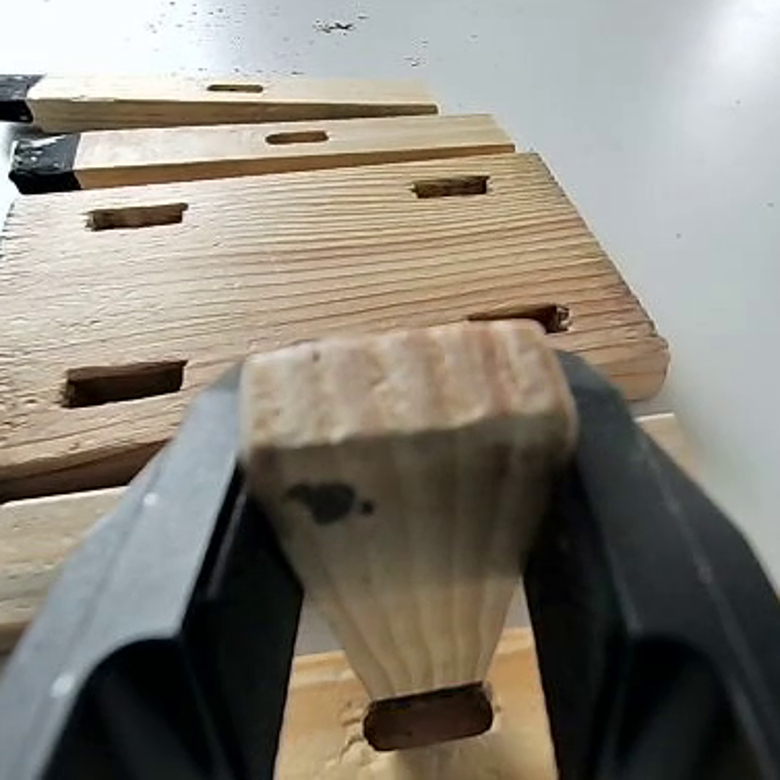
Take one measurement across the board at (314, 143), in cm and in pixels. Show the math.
Physical size: about 22.6 cm
Endpoints: (12, 166), (499, 129)
Size in the image = sqrt((499 - 12)^2 + (166 - 129)^2) = 488 px
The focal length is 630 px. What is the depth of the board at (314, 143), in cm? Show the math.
Distance = focal length * physical size / size in the image = 630 * 22.6 / 488 = 29.2 cm
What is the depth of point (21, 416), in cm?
18.3
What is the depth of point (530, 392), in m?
0.065
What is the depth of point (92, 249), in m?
0.236
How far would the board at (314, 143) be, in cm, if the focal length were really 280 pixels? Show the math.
Distance = focal length * physical size / size in the image = 280 * 22.6 / 488 = 13.0 cm
